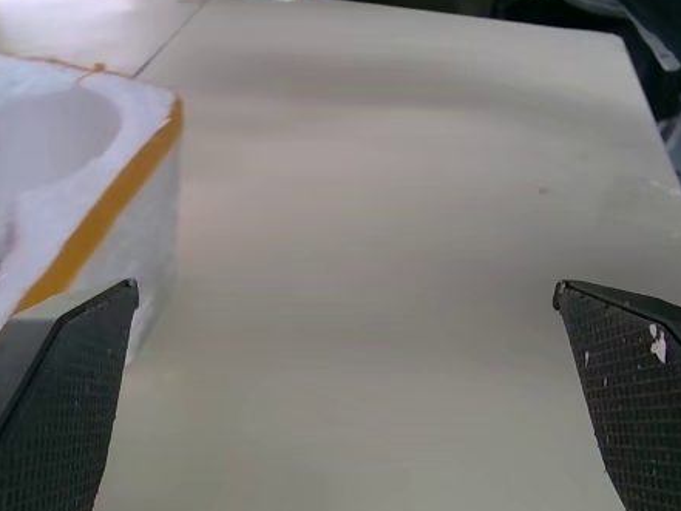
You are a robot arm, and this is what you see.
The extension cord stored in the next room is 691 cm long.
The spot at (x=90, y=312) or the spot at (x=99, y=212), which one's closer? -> The spot at (x=90, y=312).
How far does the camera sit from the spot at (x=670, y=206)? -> Around 15.8 in.
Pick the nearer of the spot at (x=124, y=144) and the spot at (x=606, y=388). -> The spot at (x=606, y=388).
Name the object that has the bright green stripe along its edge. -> No green stripe is visible; the stripe along the edge of the white object is orange-yellow.
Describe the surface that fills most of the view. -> It is a smooth, pale, mostly empty tabletop.
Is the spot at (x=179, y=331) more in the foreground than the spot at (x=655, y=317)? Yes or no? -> No.
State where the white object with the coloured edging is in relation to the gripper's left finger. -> It is next to the left finger, just beyond it on the left side of the view.
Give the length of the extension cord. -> 691 cm
